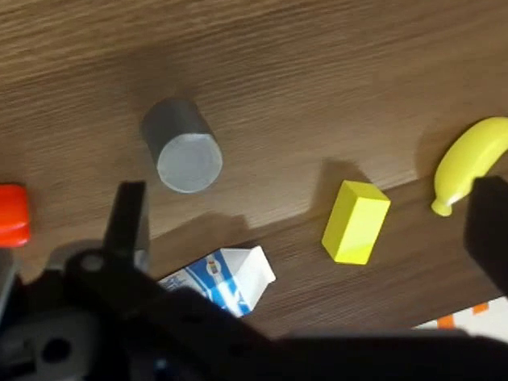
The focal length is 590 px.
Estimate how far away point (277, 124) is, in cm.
46.5
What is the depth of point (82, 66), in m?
0.414
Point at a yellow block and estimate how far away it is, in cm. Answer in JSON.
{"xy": [360, 204], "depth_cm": 48.3}
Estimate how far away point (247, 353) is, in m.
0.083
